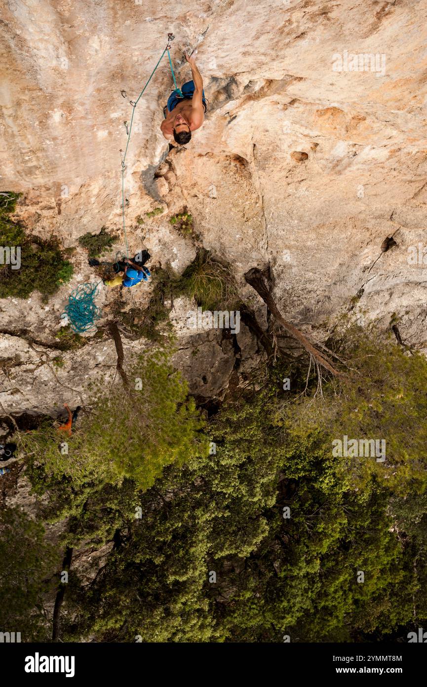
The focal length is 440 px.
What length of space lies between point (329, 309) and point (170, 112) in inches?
298

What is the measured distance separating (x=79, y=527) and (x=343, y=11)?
519 inches

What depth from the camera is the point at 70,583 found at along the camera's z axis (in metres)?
12.9

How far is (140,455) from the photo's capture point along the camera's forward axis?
11836 millimetres

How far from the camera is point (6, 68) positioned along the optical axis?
22.3 feet

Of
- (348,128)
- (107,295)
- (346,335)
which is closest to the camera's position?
(348,128)

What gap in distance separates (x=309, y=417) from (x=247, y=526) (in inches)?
147

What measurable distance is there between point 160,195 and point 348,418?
7.96 meters

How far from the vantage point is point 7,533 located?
12.3m

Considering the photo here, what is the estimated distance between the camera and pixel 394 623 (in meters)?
14.7

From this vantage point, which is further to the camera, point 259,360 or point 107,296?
point 259,360

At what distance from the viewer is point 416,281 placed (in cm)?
1300

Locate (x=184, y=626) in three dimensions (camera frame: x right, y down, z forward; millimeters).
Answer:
(-790, 7677, 11875)

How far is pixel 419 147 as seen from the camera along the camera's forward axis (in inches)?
360

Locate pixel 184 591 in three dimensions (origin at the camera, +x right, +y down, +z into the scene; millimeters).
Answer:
(-802, 6815, 12055)

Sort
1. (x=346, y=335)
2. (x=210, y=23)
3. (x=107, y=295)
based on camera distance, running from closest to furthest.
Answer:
(x=210, y=23), (x=107, y=295), (x=346, y=335)

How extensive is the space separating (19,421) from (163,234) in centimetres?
663

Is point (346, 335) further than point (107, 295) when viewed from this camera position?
Yes

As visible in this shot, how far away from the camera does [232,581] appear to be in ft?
44.2

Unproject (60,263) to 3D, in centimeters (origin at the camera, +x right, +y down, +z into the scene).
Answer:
(-368, -192, 1055)

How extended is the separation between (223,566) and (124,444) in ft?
18.0

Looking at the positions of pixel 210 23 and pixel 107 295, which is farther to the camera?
pixel 107 295

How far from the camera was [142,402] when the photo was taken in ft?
38.7
